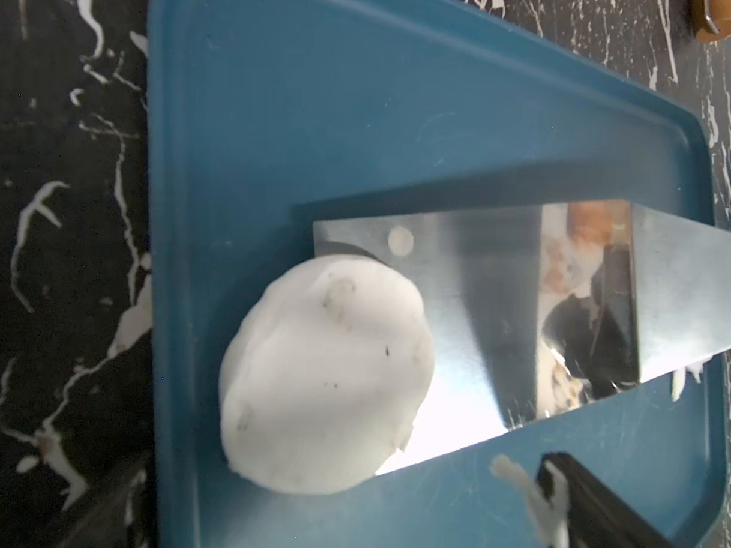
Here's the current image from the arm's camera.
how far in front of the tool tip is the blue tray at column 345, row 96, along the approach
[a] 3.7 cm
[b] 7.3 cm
[b] 7.3 cm
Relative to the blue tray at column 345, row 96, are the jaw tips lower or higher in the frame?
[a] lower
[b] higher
[a] lower
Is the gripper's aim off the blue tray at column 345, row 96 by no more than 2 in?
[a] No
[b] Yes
[a] No
